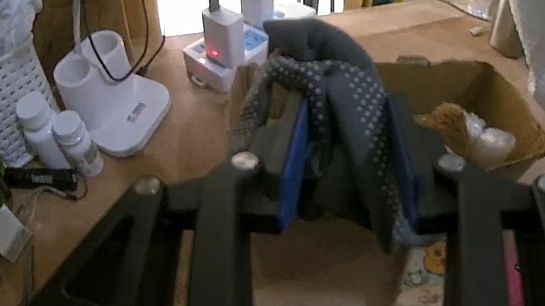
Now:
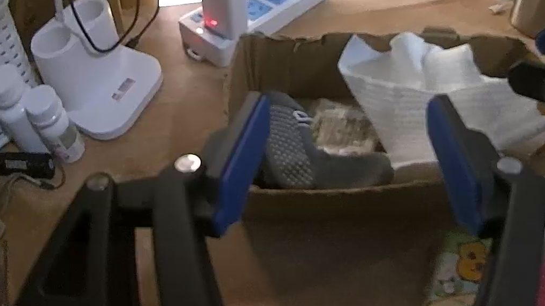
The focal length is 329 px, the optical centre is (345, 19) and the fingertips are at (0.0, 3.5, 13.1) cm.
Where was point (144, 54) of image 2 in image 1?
[153, 82]
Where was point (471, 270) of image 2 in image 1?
[436, 264]
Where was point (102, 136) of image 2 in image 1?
[119, 153]
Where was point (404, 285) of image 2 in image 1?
[378, 277]
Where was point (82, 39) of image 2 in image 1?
[100, 70]
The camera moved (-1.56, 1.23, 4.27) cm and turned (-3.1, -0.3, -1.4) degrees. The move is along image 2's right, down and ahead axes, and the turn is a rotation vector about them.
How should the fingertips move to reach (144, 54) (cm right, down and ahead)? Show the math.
Match in image 1: (153, 82)
Lens distortion: too large to triangulate
Depth ≈ 27.8 cm
Right of the camera ≈ -19.8 cm
Down from the camera ≈ 3.4 cm
Offset = (right, down, depth) - fingertips = (-19.8, 3.4, 27.8) - (0.0, 3.5, 13.1) = (-19.8, -0.1, 14.7) cm
Between the fingers? no
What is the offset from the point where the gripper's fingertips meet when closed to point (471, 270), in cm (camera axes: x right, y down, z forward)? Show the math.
Match in image 1: (436, 264)
Lens distortion: too large to triangulate
Depth ≈ 14.6 cm
Right of the camera ≈ 7.7 cm
Down from the camera ≈ 15.3 cm
Offset = (right, down, depth) - fingertips = (7.7, 15.3, 14.6) - (0.0, 3.5, 13.1) = (7.7, 11.8, 1.5) cm
Between the fingers? no
